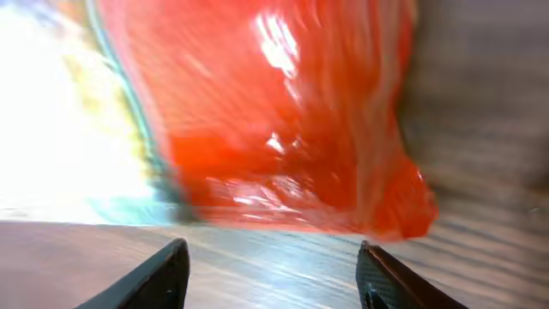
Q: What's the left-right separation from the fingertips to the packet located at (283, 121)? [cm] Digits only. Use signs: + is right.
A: +0.4
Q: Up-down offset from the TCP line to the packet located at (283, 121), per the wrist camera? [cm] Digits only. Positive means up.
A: +4.2
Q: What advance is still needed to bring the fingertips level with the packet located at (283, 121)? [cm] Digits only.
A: 1.8
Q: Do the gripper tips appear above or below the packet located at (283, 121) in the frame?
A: below
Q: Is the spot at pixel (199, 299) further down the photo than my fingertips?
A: yes
